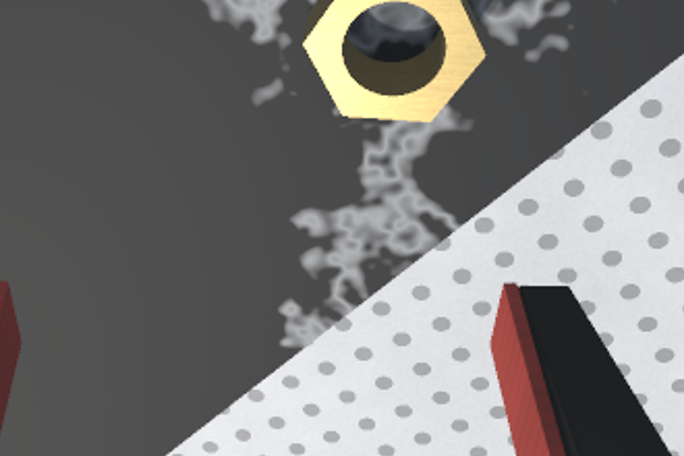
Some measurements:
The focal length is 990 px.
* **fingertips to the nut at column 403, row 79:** 7 cm
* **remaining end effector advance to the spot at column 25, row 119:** 7 cm
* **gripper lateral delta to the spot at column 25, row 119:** 4 cm to the left
